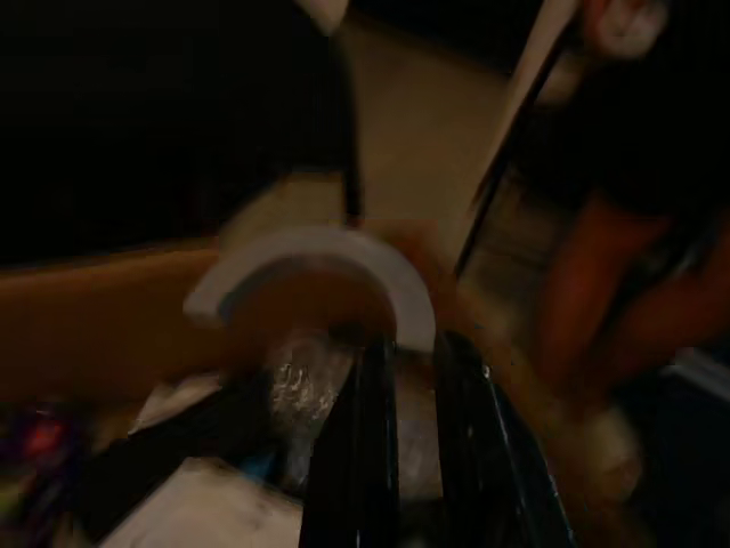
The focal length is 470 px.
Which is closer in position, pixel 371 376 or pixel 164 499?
pixel 371 376

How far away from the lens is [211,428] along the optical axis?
0.259 meters

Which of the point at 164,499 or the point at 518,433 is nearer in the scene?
the point at 518,433

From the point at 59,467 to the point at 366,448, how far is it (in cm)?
27.9

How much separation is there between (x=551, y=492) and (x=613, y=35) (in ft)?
1.877

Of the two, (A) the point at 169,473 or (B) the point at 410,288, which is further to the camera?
(A) the point at 169,473

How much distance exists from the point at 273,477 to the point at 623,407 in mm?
935

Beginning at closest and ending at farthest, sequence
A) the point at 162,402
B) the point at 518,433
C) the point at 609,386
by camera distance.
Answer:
the point at 518,433, the point at 162,402, the point at 609,386

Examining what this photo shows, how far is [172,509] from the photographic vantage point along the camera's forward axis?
217 millimetres

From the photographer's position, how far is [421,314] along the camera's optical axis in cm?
11.3

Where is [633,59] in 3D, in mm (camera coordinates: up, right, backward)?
(240, 299, -519)

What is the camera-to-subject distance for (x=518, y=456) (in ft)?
0.233

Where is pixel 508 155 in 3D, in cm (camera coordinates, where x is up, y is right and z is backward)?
(21.3, 25.5, -84.2)

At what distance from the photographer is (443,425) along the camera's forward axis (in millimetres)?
88

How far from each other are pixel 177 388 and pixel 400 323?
25.2cm

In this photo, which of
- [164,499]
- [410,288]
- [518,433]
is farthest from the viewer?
[164,499]

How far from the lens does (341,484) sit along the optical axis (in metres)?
0.069

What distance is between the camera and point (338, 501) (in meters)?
0.067

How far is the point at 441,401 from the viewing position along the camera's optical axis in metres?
0.092

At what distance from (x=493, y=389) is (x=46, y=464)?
0.295m

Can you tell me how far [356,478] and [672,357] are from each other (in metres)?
0.895

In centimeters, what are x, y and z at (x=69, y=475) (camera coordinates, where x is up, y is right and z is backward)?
(-11.6, -17.2, -26.5)

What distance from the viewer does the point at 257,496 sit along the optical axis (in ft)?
0.742
